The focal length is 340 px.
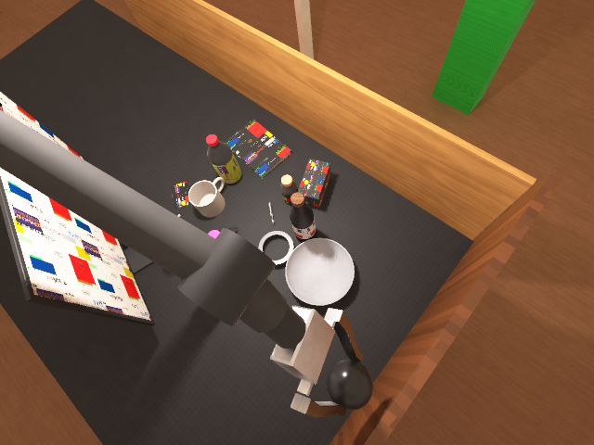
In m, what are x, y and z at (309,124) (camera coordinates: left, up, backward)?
(-0.050, 0.391, -1.353)

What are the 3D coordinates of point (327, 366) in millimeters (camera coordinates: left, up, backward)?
(-74, -356, -835)

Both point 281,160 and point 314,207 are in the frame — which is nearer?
point 314,207

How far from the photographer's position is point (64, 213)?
2.445 ft

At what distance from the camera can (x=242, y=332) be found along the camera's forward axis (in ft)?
2.916

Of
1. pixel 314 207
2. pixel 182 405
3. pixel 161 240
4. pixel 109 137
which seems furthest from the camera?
pixel 109 137

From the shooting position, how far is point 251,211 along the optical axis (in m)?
1.020

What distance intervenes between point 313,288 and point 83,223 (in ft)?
1.920

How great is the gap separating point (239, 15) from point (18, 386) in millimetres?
2614

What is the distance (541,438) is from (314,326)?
4.943ft

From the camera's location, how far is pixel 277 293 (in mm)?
345

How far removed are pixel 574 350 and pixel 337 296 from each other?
4.124 ft

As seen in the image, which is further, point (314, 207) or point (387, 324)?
point (314, 207)

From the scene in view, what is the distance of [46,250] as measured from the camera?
60.7 cm

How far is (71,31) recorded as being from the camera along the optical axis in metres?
1.441

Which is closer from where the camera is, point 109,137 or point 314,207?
point 314,207

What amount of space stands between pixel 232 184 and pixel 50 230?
50.5 cm

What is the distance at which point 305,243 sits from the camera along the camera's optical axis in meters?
0.923

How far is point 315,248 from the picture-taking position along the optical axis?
936 mm

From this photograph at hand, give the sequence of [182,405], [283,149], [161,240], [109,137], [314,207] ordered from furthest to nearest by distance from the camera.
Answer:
[109,137] > [283,149] > [314,207] > [182,405] > [161,240]

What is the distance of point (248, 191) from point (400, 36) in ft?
5.959

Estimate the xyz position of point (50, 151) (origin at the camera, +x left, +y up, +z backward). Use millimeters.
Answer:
(232, 67, -319)

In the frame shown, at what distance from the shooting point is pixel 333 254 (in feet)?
3.045
